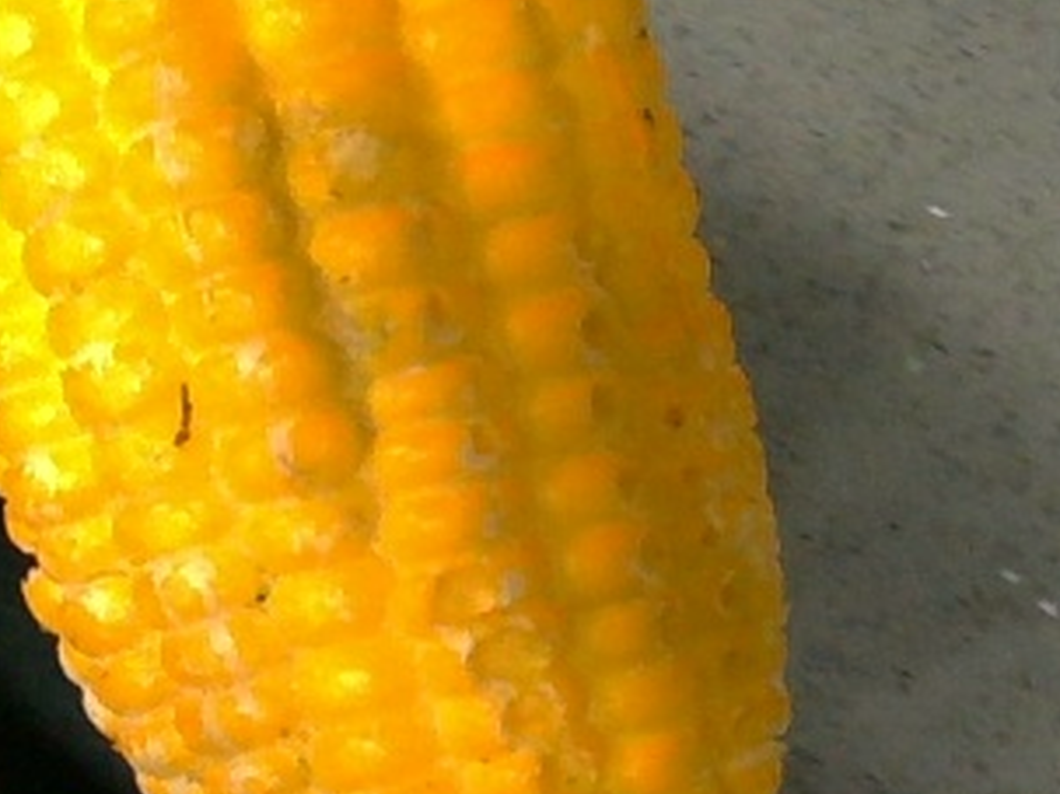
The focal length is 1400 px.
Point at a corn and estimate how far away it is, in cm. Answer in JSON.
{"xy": [246, 61], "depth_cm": 6.7}
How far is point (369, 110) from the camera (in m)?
0.068
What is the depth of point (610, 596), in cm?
7.3
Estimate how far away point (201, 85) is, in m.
0.067
